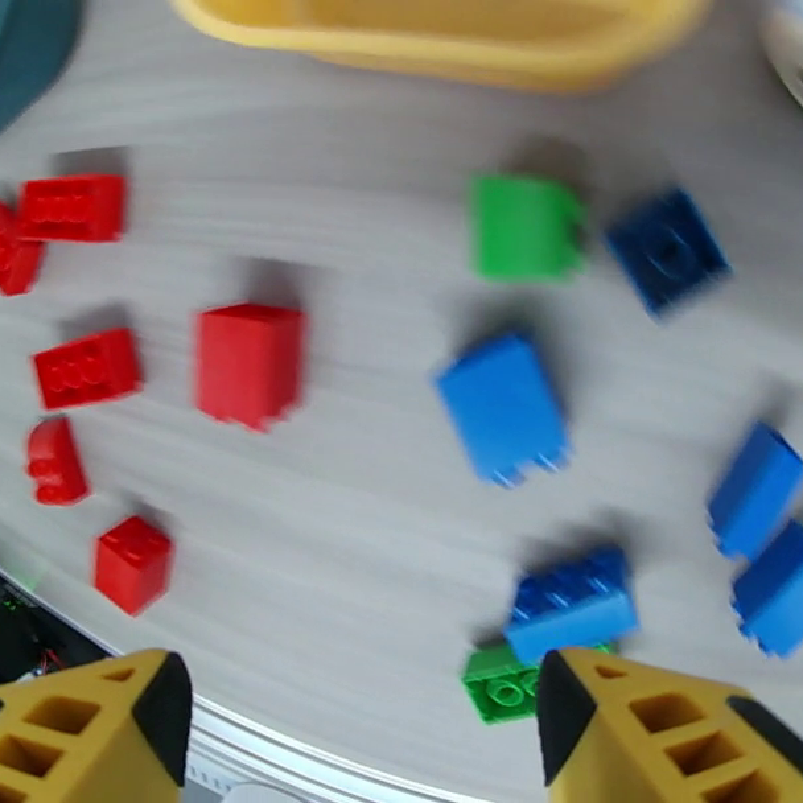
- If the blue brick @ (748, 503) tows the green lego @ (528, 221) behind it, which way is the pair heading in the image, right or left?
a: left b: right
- b
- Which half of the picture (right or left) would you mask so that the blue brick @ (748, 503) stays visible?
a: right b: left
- b
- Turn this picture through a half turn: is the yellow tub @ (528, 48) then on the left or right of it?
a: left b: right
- a
